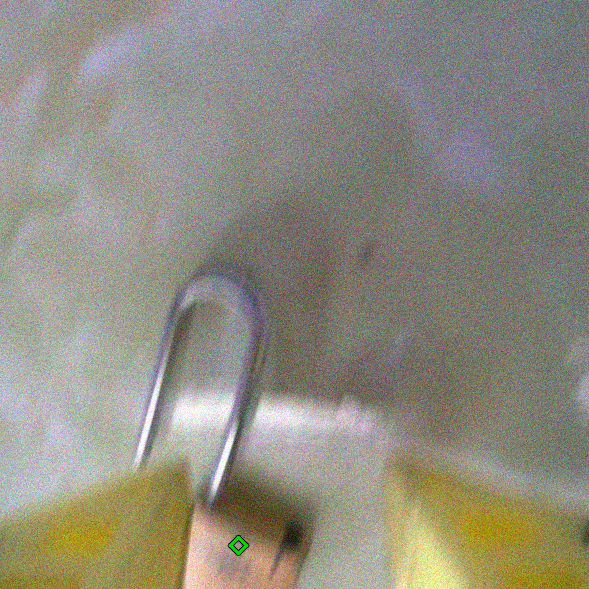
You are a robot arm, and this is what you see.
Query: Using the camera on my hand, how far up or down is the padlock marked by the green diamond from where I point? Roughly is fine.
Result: 1 inch down
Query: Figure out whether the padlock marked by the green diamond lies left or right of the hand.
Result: left
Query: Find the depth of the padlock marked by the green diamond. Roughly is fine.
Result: 4 inches
